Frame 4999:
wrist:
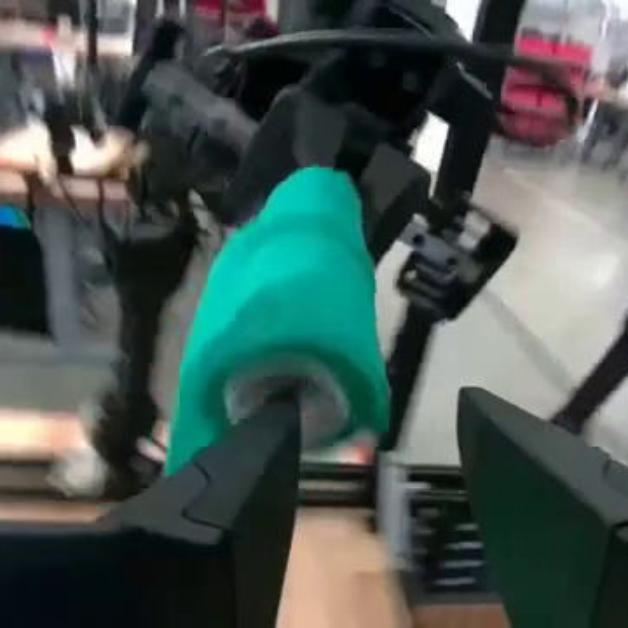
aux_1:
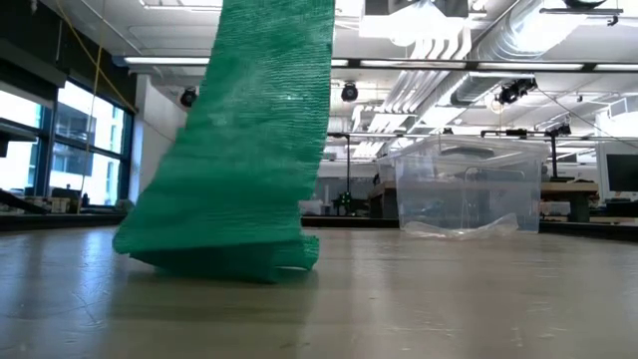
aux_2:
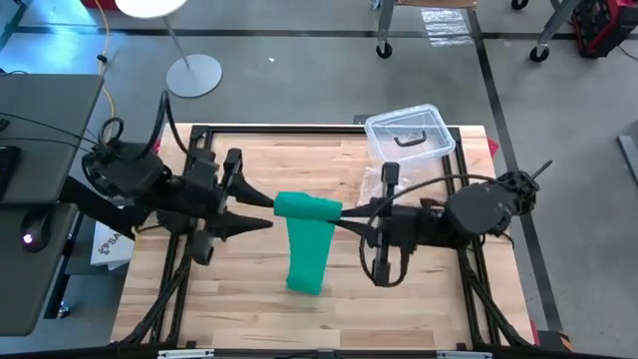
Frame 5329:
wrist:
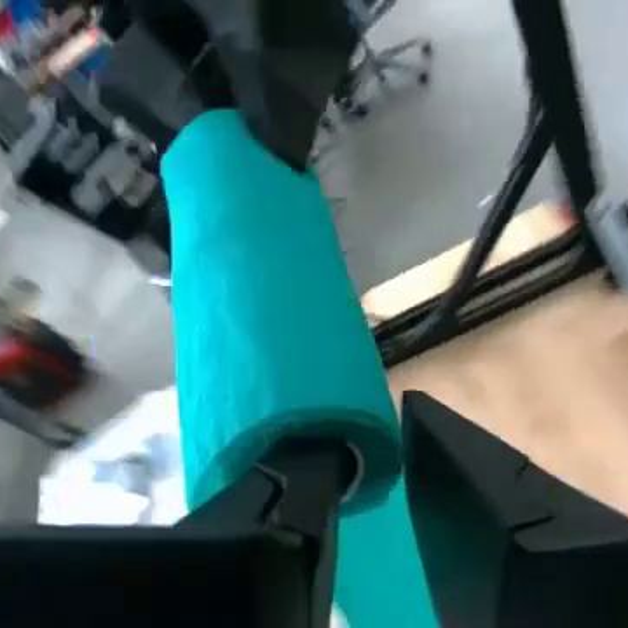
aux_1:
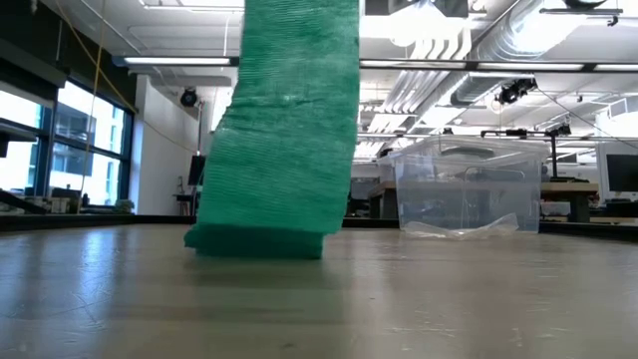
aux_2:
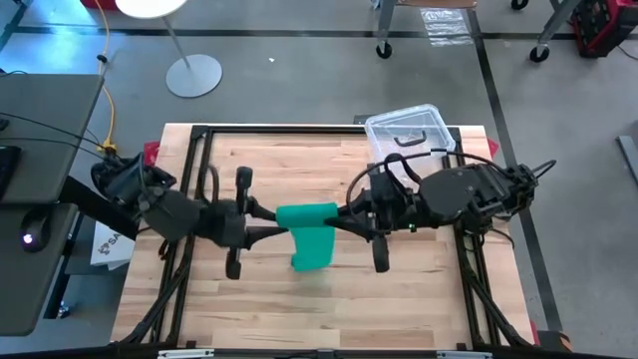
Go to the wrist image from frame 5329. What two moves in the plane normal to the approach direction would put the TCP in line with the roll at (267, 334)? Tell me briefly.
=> Shift 2.0 cm to the left and 1.8 cm up.
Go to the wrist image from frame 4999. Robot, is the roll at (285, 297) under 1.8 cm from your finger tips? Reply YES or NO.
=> NO
